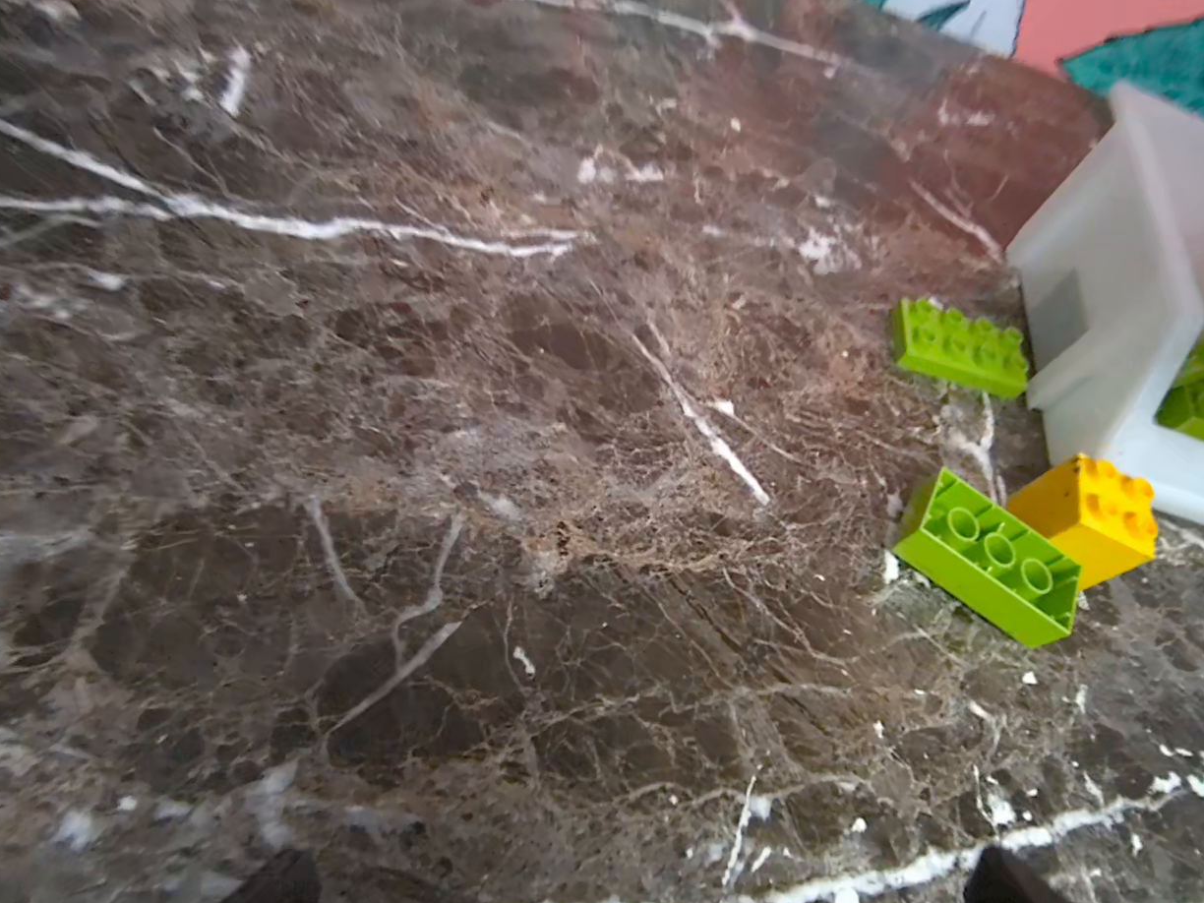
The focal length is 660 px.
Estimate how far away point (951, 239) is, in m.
0.361
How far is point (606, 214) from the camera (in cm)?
30.0
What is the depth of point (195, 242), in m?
0.240
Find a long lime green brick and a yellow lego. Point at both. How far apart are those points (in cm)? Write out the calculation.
Long lime green brick: at (979, 553), depth ≈ 24.7 cm
Yellow lego: at (1083, 504), depth ≈ 24.5 cm
Offset in the image plane ≈ 4.1 cm
Depth offset = 24.7 - 24.5 = 0.2 cm
Total distance = sqrt(offset in the image plane^2 + depth offset^2) = sqrt(4.1^2 + 0.2^2) = 4.1 cm
